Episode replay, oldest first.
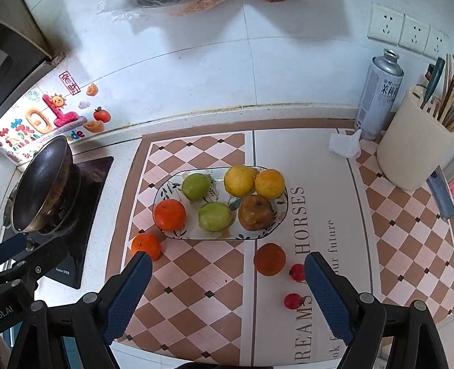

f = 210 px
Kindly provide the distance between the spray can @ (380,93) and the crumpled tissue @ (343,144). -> 6.3 inches
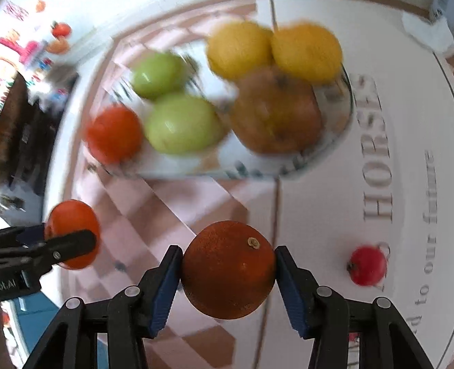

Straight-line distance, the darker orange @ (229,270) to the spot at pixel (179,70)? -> 7.4 inches
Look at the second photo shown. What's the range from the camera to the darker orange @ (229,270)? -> 3.6 inches
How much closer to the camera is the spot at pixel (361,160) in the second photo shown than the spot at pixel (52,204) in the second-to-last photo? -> 8.8 inches
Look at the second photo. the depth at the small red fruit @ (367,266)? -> 4.6 inches
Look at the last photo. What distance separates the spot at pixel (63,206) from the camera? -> 5.4 inches
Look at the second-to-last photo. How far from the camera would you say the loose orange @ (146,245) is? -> 14.7 inches
